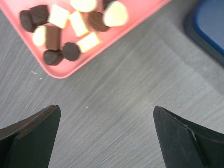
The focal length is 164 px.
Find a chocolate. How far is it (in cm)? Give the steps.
Position in the image: (59, 16)
Edges: (50, 12), (69, 21)
Size in pixels = √((69 − 50)² + (21 − 12)²) = 21 px
Physical size ≈ 3.1 cm
Distance = focal length × physical size ÷ size in pixels = 164 × 3.1 ÷ 21 = 24.2 cm
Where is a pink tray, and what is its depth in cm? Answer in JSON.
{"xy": [143, 4], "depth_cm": 21.9}
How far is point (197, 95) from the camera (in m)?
0.236
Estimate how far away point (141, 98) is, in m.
0.261
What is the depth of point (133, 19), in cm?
22.8
